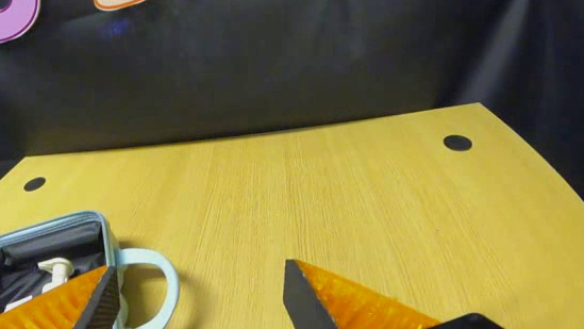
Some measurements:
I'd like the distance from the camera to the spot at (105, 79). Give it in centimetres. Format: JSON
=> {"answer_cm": 55.6}
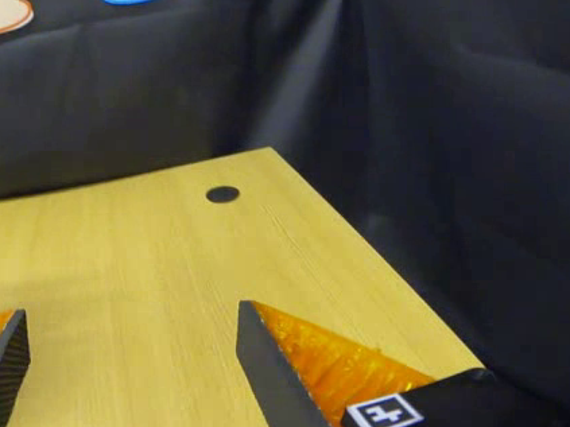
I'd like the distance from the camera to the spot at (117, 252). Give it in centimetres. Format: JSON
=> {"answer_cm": 56.8}
